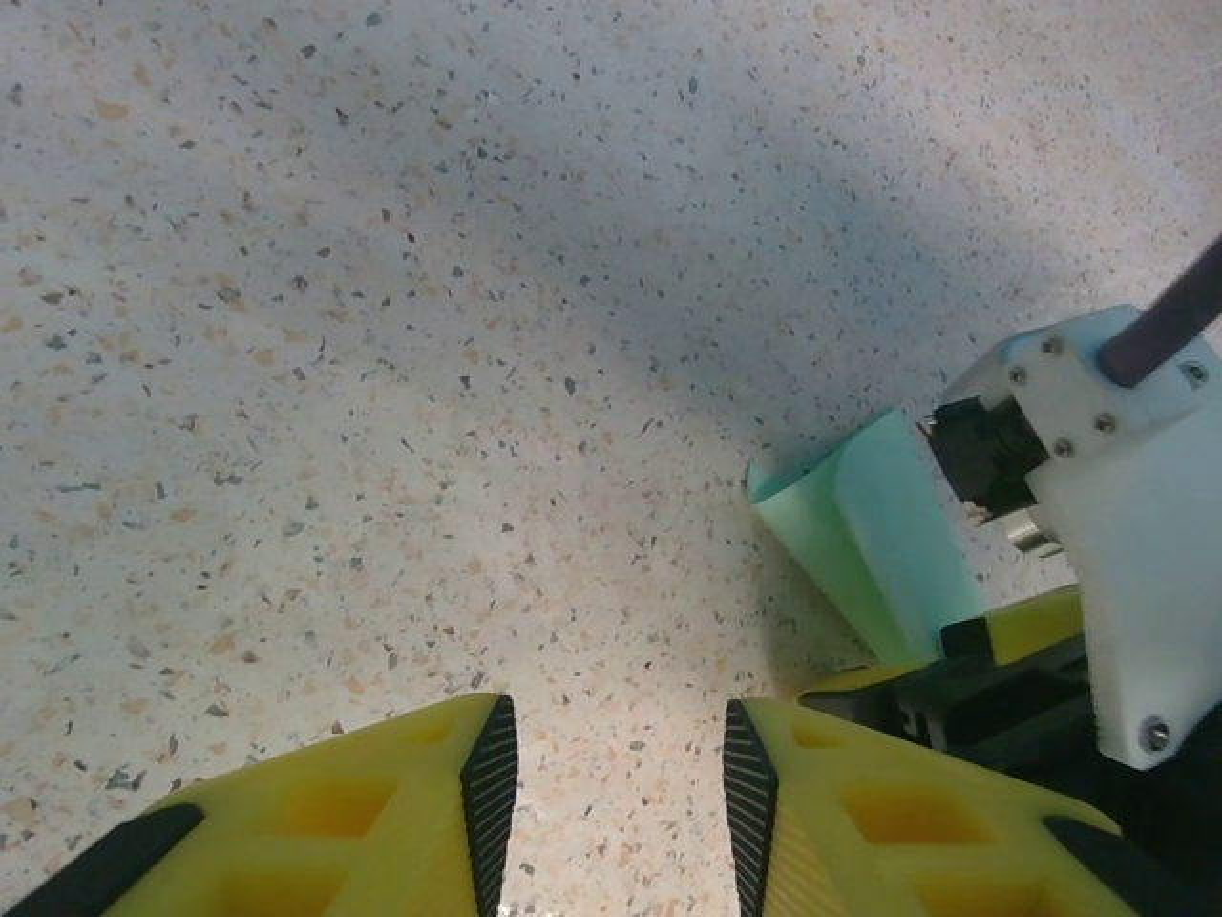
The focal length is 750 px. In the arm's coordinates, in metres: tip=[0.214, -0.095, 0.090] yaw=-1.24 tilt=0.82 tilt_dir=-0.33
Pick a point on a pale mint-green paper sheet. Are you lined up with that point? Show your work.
Pale mint-green paper sheet: at (860, 520)
Spot straight below the gripper: (415, 659)
Offset right in the picture ≈ 0.132 m
Offset up in the picture ≈ 0.034 m
Picture right, in the arm's axes = (cos(yaw), sin(yaw)) = (cos(-1.24), sin(-1.24)) = (0.325, -0.946)
Picture up, in the arm's axes = (-sin(yaw), cos(yaw)) = (0.946, 0.325)
Move = offset right × picture right + offset up × picture up = 0.132 × (0.325, -0.946) + 0.034 × (0.946, 0.325) = (0.075, -0.114) m
Goal = tip + move = (0.214, -0.095) + (0.075, -0.114) = (0.289, -0.209) m
Distance to move = √(0.075² + (-0.114)²) = 0.136 m
Lined up (within 0.02 m)? 0.136 ≥ 0.02, so no
